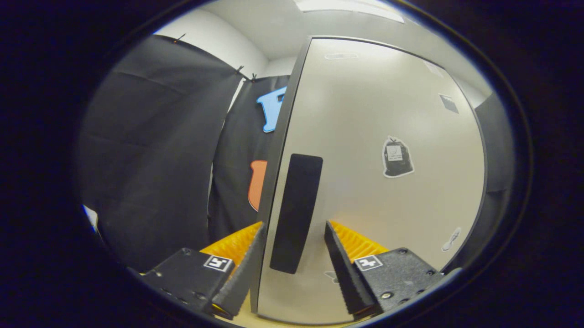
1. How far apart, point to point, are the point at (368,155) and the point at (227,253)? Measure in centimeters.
17.6cm
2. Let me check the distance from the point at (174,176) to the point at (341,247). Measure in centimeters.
62.1cm
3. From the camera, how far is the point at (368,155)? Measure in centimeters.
15.4cm
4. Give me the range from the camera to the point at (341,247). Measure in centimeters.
8.9cm
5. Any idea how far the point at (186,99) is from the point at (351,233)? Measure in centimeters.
75.4cm
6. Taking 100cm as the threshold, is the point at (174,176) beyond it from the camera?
No
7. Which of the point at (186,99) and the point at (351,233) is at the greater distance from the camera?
The point at (186,99)
